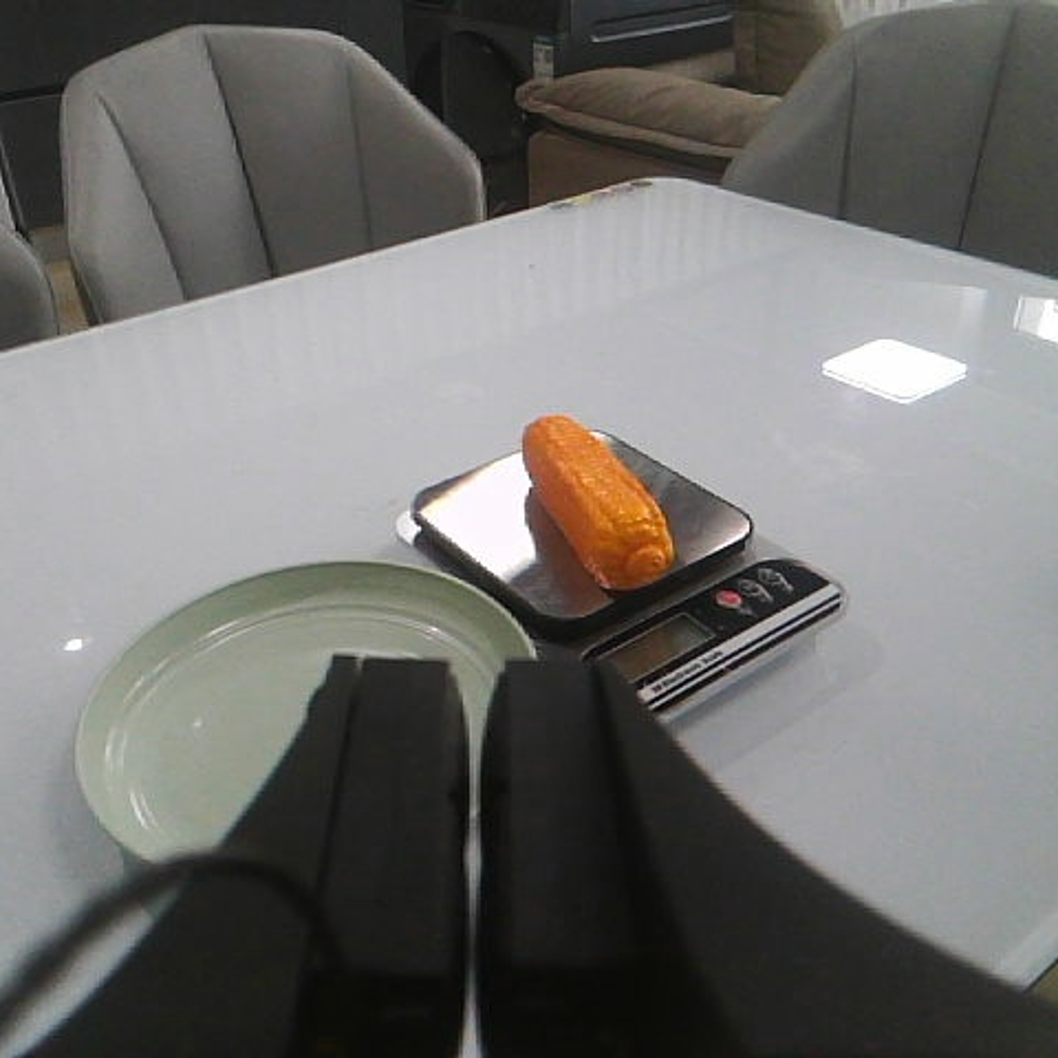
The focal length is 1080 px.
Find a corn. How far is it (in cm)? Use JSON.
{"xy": [605, 512], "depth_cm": 49.4}
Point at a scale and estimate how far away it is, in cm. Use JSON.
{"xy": [728, 607], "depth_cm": 51.4}
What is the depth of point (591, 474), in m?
0.52
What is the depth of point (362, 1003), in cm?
7.2
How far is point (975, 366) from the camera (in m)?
0.77
